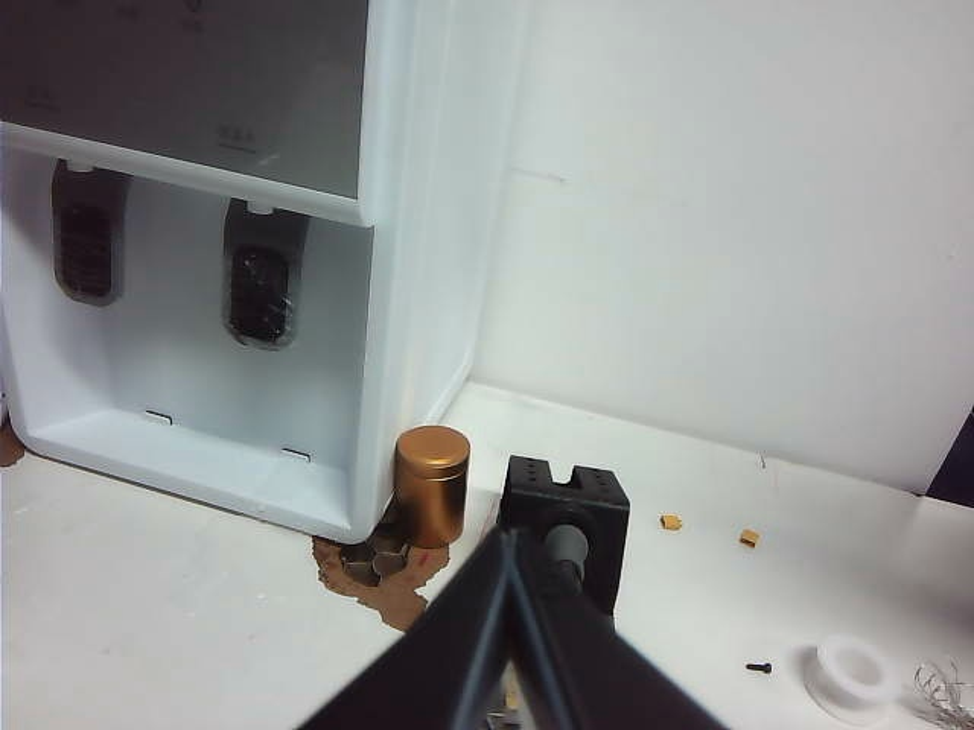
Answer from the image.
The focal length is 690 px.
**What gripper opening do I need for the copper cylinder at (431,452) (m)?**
I'd put it at 0.043 m.

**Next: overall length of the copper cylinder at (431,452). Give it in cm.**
Around 7.7 cm long.

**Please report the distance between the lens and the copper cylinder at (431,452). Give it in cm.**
Somewhere near 42.3 cm.

